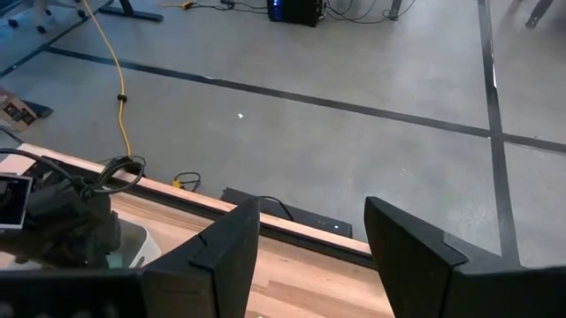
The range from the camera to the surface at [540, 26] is 97 in.
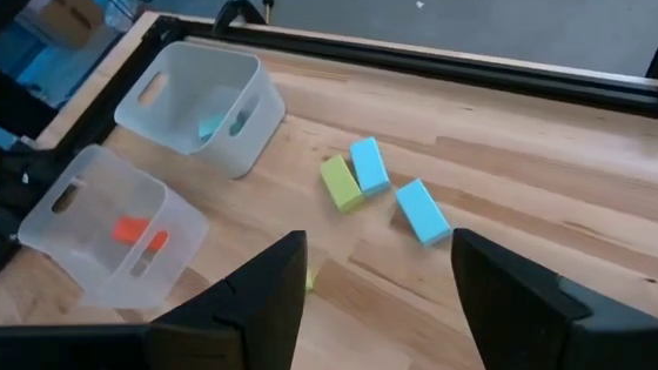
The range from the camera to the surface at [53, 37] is 110 in.
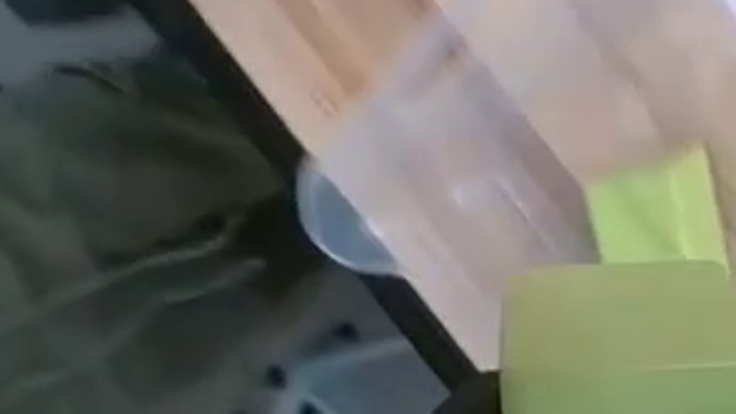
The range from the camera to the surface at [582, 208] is 11 in.
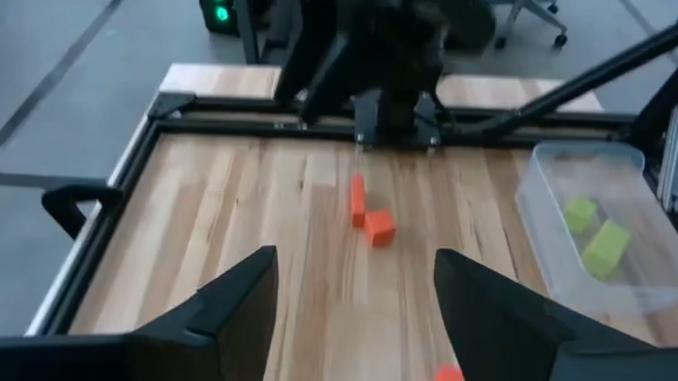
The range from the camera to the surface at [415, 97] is 22 in.
